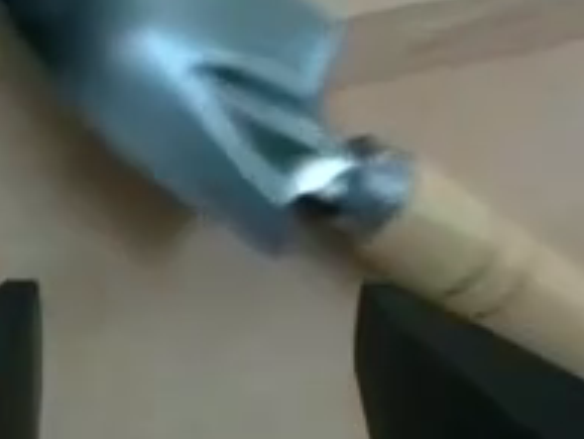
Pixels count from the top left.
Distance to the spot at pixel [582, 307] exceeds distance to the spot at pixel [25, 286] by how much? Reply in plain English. Relative to the spot at pixel [25, 286], the spot at pixel [582, 307] is further back by 92mm.
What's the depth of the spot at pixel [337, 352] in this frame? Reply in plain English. From the viewpoint of this photo, the spot at pixel [337, 352] is 178mm away.
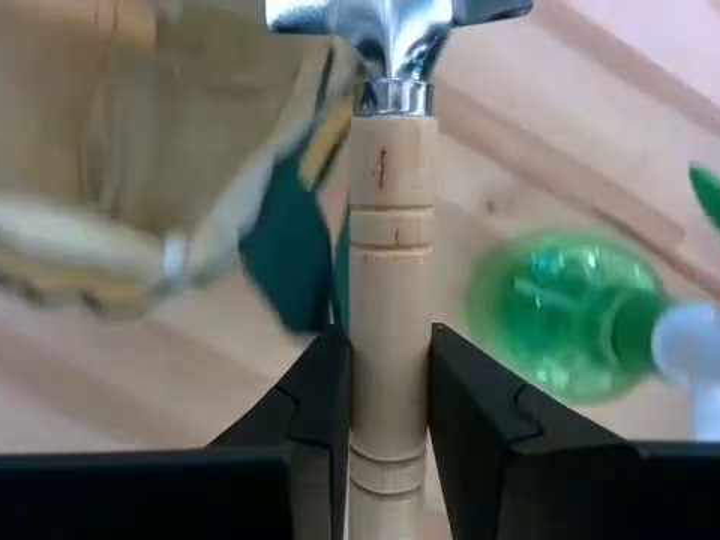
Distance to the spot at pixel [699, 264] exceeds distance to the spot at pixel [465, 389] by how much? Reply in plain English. Relative to the spot at pixel [465, 389], the spot at pixel [699, 264] is further back by 217mm.
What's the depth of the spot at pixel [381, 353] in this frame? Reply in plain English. From the viewpoint of this photo, the spot at pixel [381, 353] is 94mm away.
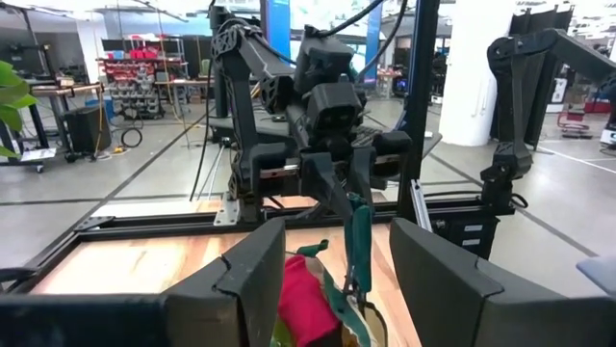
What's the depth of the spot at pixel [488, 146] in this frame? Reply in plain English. From the viewpoint of this photo, the spot at pixel [488, 146] is 3912mm away.
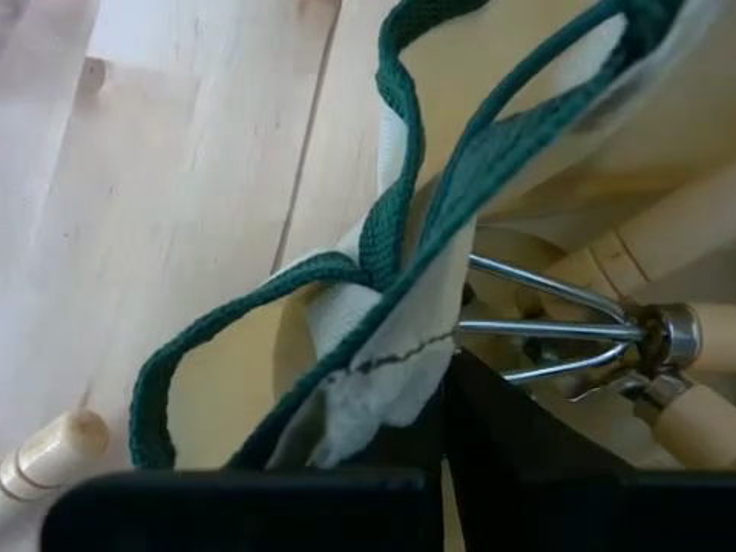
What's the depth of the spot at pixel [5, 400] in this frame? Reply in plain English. From the viewpoint of this photo, the spot at pixel [5, 400] is 183mm away.
